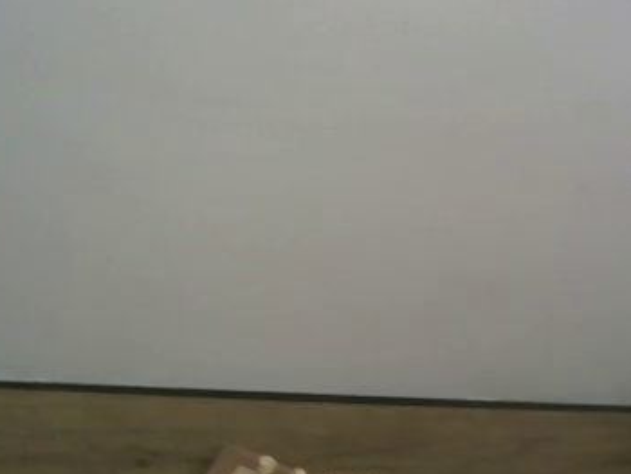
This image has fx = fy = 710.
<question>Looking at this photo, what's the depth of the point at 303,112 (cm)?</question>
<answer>64.6 cm</answer>
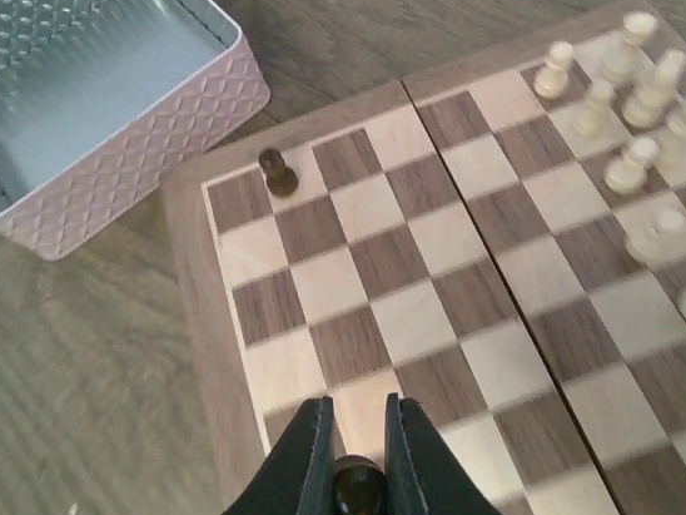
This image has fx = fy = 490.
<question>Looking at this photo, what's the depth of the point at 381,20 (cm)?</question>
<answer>32.2 cm</answer>
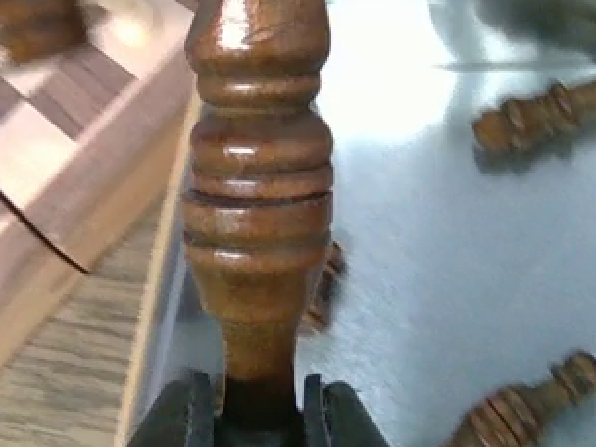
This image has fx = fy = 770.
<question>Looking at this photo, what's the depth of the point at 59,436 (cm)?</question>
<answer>23.4 cm</answer>
